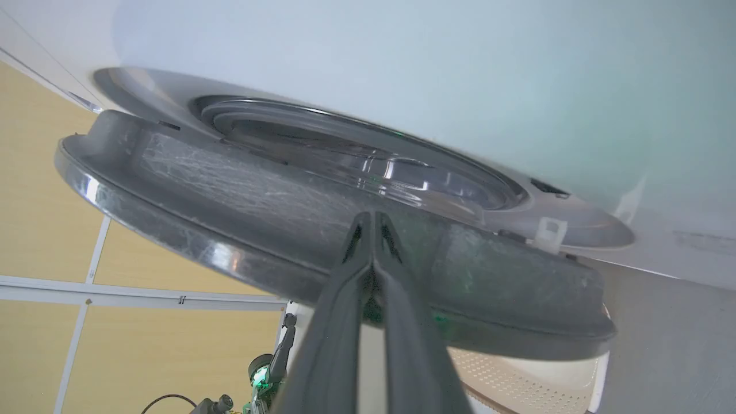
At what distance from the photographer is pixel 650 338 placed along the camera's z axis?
1.394 ft

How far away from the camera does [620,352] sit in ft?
1.469

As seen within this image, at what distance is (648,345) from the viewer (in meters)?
0.424

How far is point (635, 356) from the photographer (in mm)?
433

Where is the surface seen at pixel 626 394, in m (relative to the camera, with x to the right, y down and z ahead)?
(0.425, 0.310, 0.431)

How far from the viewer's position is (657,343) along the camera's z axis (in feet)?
1.368

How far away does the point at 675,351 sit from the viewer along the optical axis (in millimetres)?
399

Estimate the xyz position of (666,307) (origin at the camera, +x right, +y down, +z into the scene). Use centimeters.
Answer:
(47.6, 16.2, 41.9)

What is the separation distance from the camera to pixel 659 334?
0.418 metres

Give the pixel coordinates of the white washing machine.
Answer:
(402, 69)

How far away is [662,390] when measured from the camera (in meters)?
0.399
